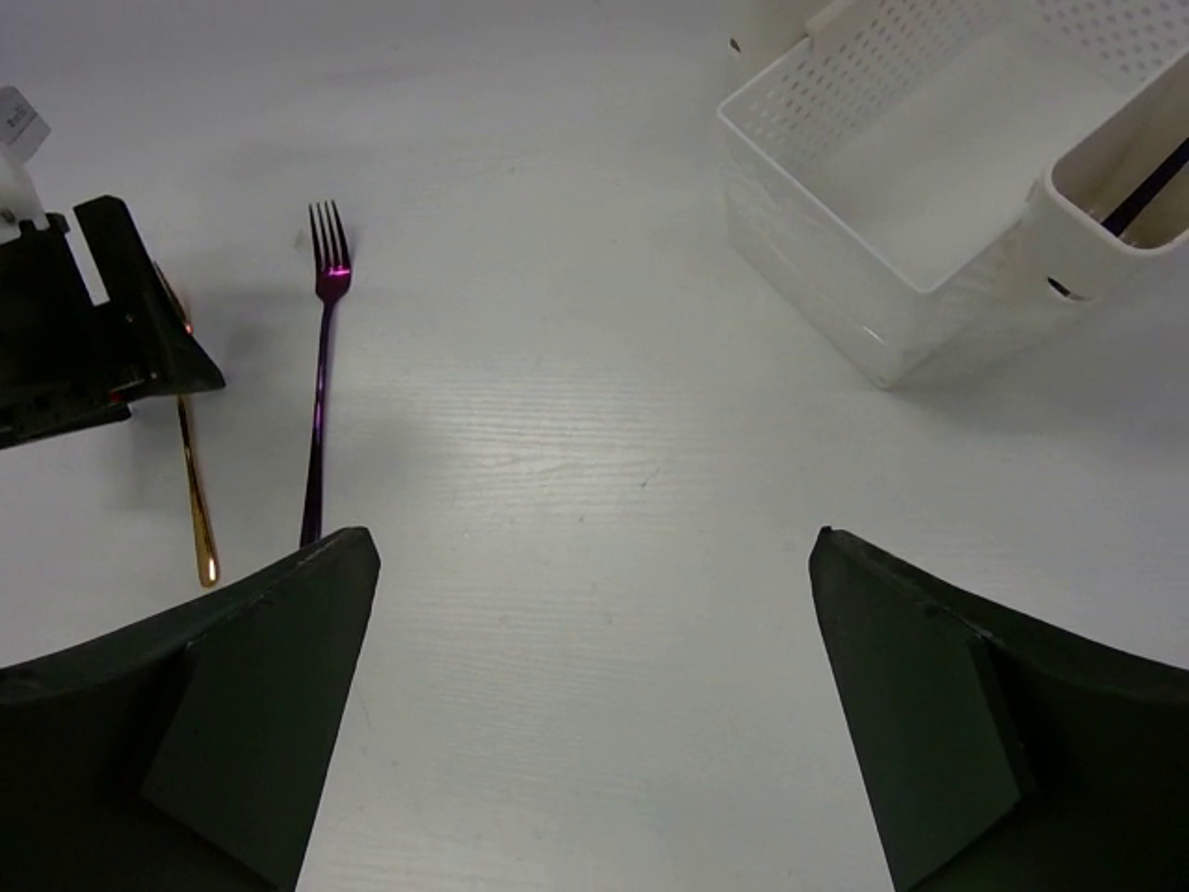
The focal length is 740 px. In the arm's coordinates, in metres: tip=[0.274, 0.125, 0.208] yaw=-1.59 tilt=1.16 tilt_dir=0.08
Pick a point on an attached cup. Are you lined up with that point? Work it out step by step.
Attached cup: at (1100, 238)
Spot straight below the gripper: (692, 615)
Gap right in the picture ≈ 0.141 m
Gap up in the picture ≈ 0.101 m
Picture right, in the arm's axes = (cos(yaw), sin(yaw)) = (cos(-1.59), sin(-1.59)) = (-0.019, -1.000)
Picture up, in the arm's axes = (-sin(yaw), cos(yaw)) = (1.000, -0.019)
Move = gap right × picture right + gap up × picture up = 0.141 × (-0.019, -1.000) + 0.101 × (1.000, -0.019) = (0.098, -0.143) m
Target = tip + move = (0.274, 0.125) + (0.098, -0.143) = (0.372, -0.018) m
Length of the move = √(0.098² + (-0.143)²) = 0.173 m
Lined up (within 0.02 m)? 0.173 ≥ 0.02, so no
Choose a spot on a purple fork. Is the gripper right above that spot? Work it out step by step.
Purple fork: at (322, 391)
Spot straight below the gripper: (692, 615)
Gap right in the picture ≈ -0.209 m
Gap up in the picture ≈ 0.129 m
Picture right, in the arm's axes = (cos(yaw), sin(yaw)) = (cos(-1.59), sin(-1.59)) = (-0.019, -1.000)
Picture up, in the arm's axes = (-sin(yaw), cos(yaw)) = (1.000, -0.019)
Move = gap right × picture right + gap up × picture up = -0.209 × (-0.019, -1.000) + 0.129 × (1.000, -0.019) = (0.133, 0.207) m
Target = tip + move = (0.274, 0.125) + (0.133, 0.207) = (0.407, 0.332) m
Length of the move = √(0.133² + 0.207²) = 0.246 m
Lined up (within 0.02 m)? 0.246 ≥ 0.02, so no
